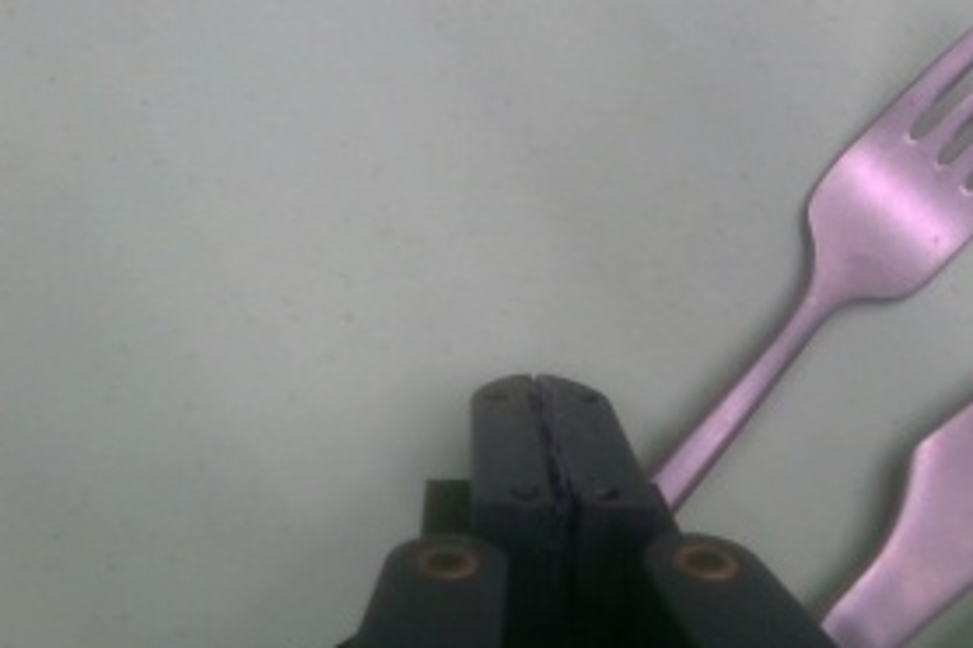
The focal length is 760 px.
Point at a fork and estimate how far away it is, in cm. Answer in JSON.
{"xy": [922, 183], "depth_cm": 12.1}
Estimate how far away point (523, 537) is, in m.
0.075
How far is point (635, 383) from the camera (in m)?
0.116
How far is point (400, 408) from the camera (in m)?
0.114
